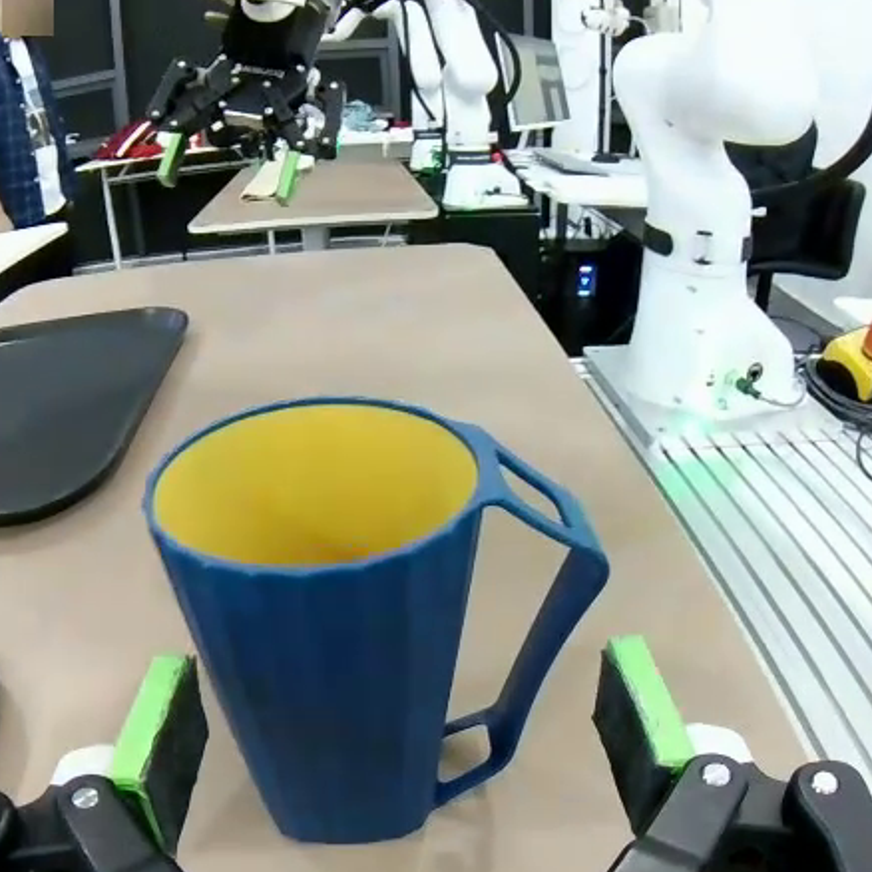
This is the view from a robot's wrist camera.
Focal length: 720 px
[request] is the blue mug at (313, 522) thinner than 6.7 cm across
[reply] no
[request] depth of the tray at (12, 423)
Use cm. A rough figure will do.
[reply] 46
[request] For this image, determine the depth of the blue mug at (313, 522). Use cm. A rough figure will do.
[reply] 19
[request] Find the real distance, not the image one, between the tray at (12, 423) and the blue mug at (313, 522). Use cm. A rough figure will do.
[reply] 37
